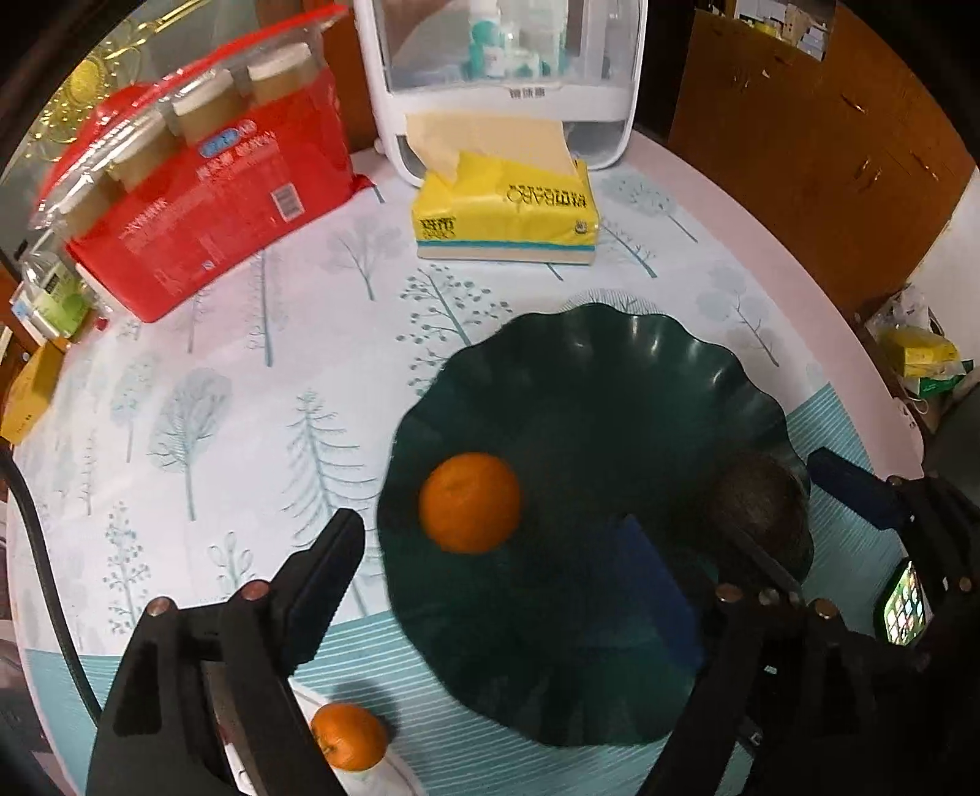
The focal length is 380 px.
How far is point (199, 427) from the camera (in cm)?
21.7
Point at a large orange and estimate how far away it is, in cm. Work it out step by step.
Location: (471, 496)
Endpoints: (419, 503), (520, 503)
Size in pixels = 520 - 419 = 101 px
Real size: about 4.5 cm
Depth = focal length * real size / size in pixels = 380 * 4.5 / 101 = 16.9 cm
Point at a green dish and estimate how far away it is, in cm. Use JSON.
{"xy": [610, 413], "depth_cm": 20.5}
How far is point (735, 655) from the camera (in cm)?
5.0
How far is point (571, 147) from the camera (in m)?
0.32
